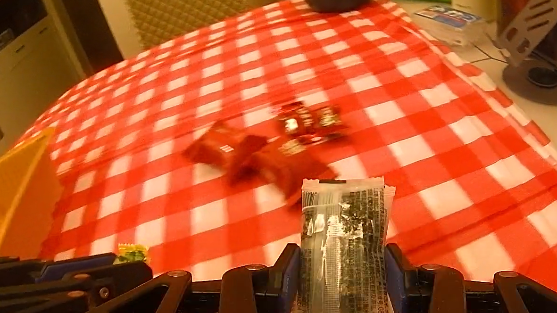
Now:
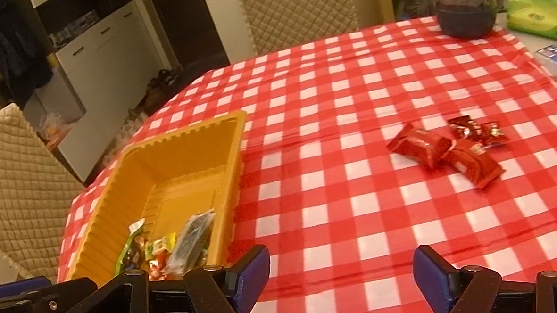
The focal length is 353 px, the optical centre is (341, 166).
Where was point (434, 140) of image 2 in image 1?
[235, 141]
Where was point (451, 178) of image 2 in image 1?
[259, 192]
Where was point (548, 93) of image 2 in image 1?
[424, 61]
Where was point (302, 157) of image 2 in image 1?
[109, 176]
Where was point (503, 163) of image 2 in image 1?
[337, 164]
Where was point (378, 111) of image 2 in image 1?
[202, 109]
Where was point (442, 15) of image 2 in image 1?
out of view
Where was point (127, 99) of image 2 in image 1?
hidden
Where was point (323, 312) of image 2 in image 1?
out of view
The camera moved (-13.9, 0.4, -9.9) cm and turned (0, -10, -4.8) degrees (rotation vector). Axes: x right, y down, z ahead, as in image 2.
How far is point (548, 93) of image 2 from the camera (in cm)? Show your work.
In image 1: (424, 61)
Lens distortion: too large to triangulate
Depth ≈ 43.7 cm
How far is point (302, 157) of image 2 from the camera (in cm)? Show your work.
In image 1: (109, 176)
Lens distortion: too large to triangulate
Depth ≈ 45.9 cm
